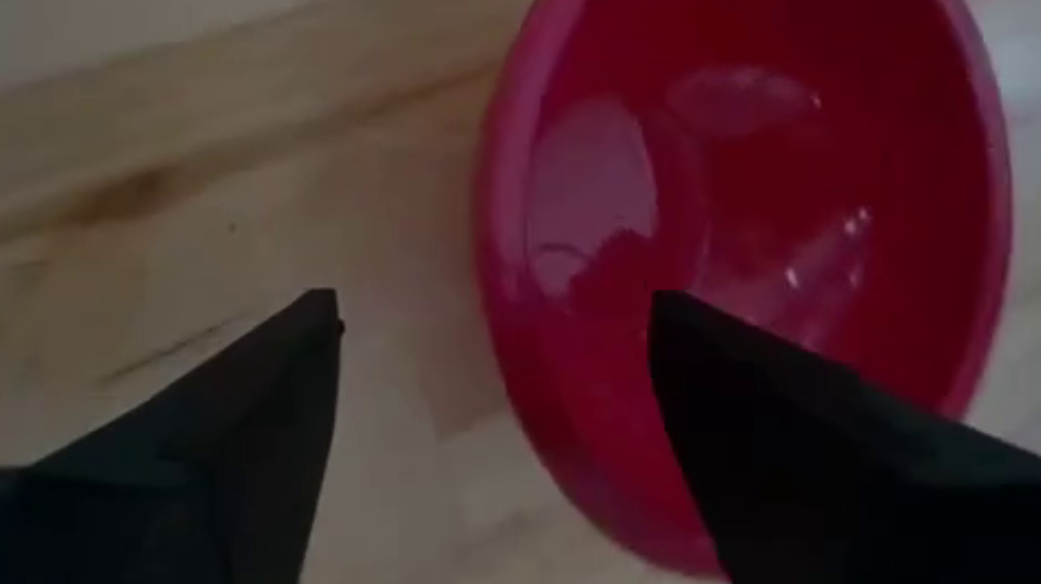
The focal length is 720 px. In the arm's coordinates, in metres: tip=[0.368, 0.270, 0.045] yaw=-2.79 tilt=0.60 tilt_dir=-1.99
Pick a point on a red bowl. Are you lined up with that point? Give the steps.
Red bowl: pixel (747, 158)
Spot straight below the gripper: (506, 324)
Gap right in the picture ≈ 0.069 m
Gap up in the picture ≈ 0.030 m
Picture right, in the arm's axes = (cos(yaw), sin(yaw)) = (cos(-2.79), sin(-2.79)) = (-0.939, -0.344)
Picture up, in the arm's axes = (-sin(yaw), cos(yaw)) = (0.344, -0.939)
Move = gap right * picture right + gap up * picture up = 0.069 * (-0.939, -0.344) + 0.030 * (0.344, -0.939) = (-0.054, -0.052) m
Goal = tip + move = (0.368, 0.270) + (-0.054, -0.052) = (0.314, 0.218) m
Length of the move = sqrt((-0.054)^2 + (-0.052)^2) = 0.075 m
Lined up (within 0.02 m)? 0.075 >= 0.02, so no
